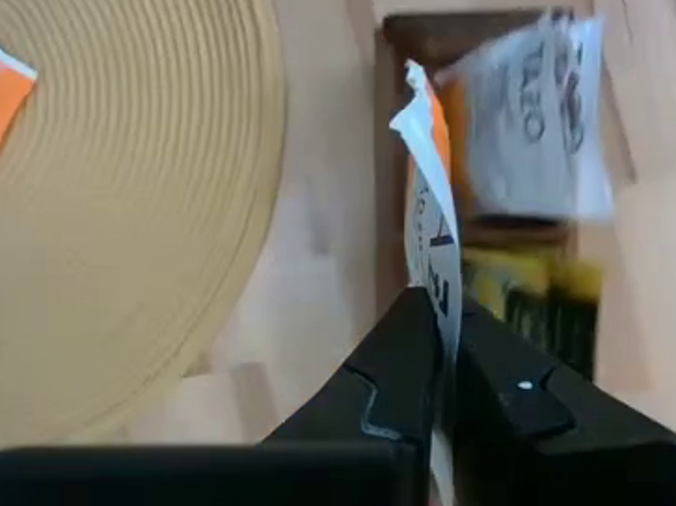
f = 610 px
Prompt: distance camera pixel <25, 60>
Round it.
Response: Close to 30 cm.

Prompt: How far off is pixel <269, 71> from whoever took this picture? Round it.
Response: Maybe 28 cm.

Prompt: Between pixel <60, 170> and pixel <477, 438>, what's closest to the camera?
Response: Going with pixel <477, 438>.

Prompt: How far into the scene is pixel <241, 0>, counting from the camera? Round it.
Response: About 28 cm from the camera.

Prompt: What depth would a depth sensor at the camera report for pixel <527, 157>? Round it.
Response: It's roughly 21 cm from the lens.

Prompt: What's the depth of pixel <548, 322> in this frame? Round it.
Response: I'd estimate 20 cm.

